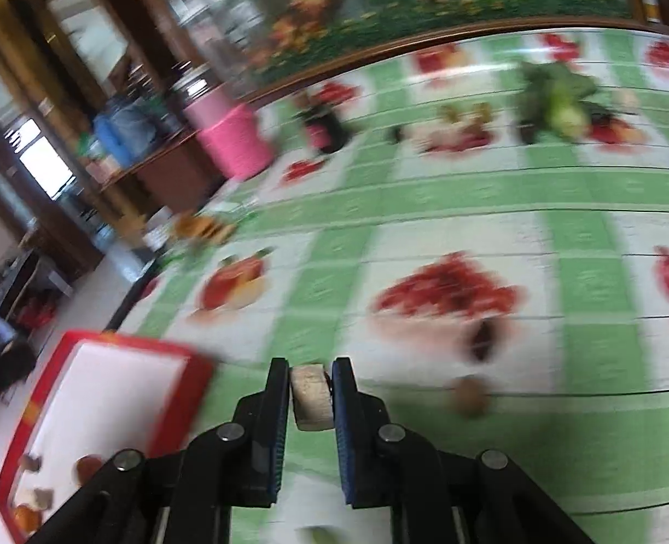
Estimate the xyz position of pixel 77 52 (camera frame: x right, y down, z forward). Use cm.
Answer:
(-160.2, -145.6, 133.6)

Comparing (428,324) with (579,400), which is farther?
(428,324)

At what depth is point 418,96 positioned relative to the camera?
0.436 meters

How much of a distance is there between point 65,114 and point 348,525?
2.290m

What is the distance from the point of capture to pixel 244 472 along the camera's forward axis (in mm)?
65

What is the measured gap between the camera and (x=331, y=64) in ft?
3.462

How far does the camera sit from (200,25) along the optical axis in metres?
1.058

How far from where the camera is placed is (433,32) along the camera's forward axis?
0.897 meters

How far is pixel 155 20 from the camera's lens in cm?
111.0

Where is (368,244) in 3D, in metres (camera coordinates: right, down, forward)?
(0.028, -0.022, 0.268)

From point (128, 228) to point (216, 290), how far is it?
216.3cm

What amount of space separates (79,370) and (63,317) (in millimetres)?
3375

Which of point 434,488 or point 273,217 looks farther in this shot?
point 273,217

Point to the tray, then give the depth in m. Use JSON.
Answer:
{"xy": [197, 378], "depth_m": 0.221}

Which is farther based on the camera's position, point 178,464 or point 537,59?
point 537,59

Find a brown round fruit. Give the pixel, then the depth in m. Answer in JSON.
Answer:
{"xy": [470, 398], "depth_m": 0.154}

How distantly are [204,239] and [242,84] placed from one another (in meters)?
1.196

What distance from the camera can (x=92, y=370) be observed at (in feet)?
0.948

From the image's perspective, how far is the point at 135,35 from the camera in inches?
41.66
